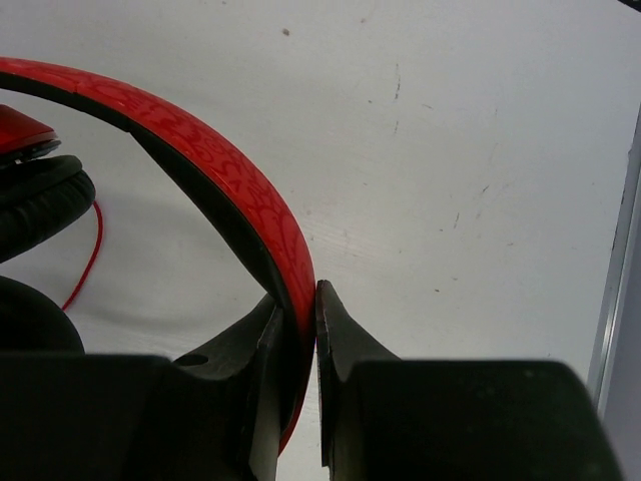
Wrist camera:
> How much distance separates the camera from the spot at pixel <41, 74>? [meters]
Looks like 0.100 m.
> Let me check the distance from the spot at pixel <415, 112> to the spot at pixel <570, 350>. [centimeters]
Straight line: 28.9 cm.
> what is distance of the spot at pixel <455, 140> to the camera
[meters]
Roughly 0.375 m.
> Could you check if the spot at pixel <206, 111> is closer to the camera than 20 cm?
no
